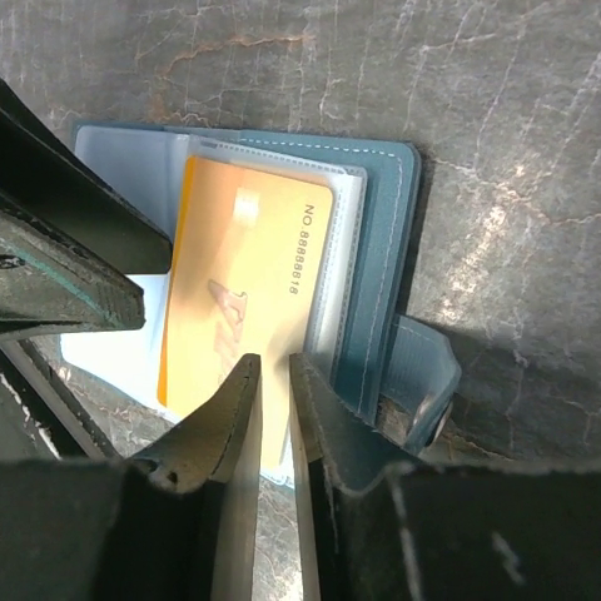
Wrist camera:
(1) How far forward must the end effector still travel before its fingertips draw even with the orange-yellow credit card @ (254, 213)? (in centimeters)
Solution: 3.7 cm
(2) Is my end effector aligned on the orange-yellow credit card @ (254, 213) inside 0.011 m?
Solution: no
